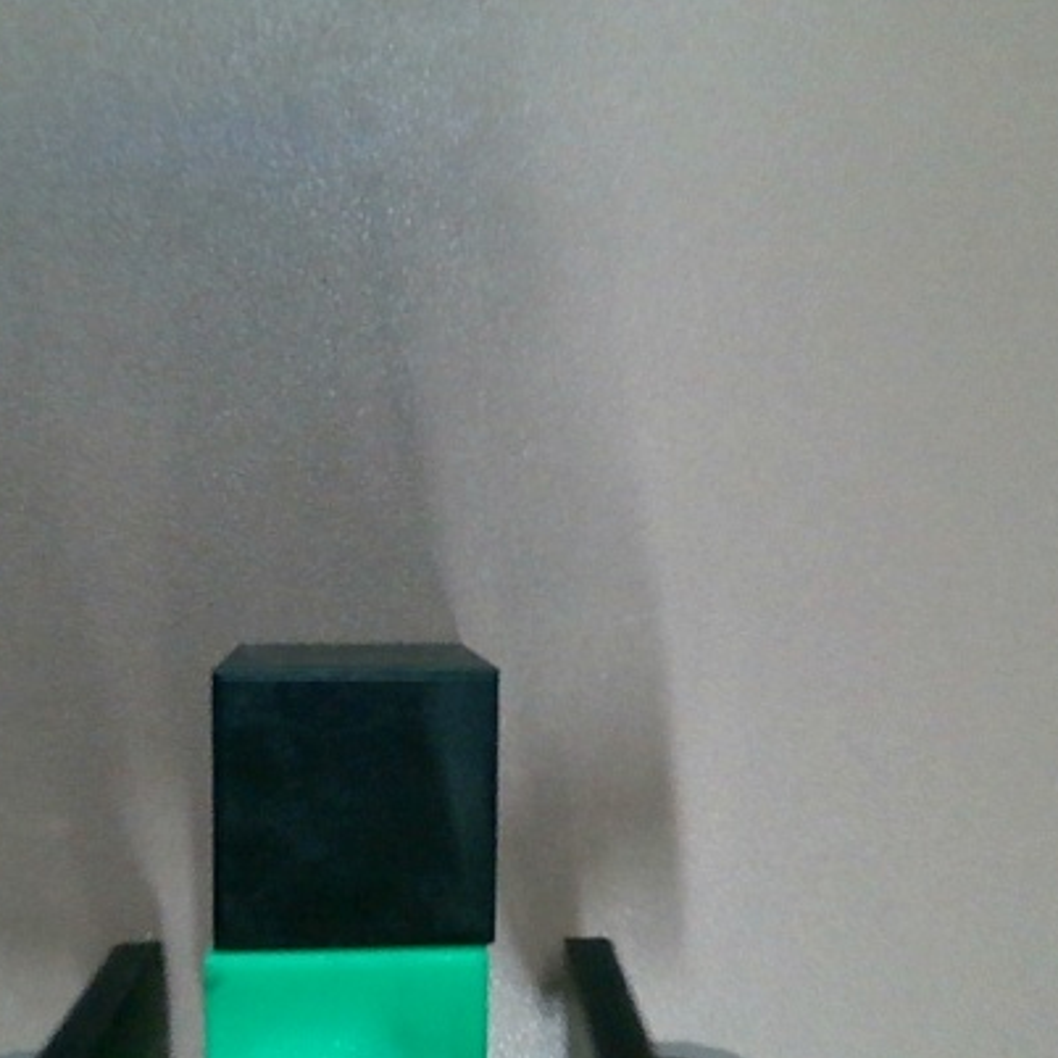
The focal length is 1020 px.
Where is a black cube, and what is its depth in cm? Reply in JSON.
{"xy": [356, 764], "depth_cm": 12.0}
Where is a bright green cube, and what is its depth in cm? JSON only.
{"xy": [346, 1054], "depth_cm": 12.2}
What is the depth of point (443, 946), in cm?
12.2
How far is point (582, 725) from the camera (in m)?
0.160
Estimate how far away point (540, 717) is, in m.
0.160
